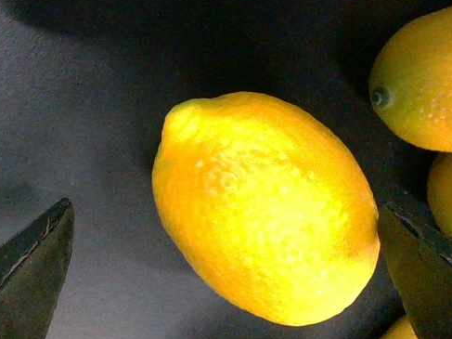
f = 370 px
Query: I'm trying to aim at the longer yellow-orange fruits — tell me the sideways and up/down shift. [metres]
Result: 0.081 m to the right, 0.020 m up.
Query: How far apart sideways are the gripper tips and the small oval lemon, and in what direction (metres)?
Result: 0.010 m to the right.
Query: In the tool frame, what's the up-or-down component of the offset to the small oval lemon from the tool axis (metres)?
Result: 0.007 m up.
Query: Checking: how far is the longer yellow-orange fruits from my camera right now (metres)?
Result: 0.133 m.
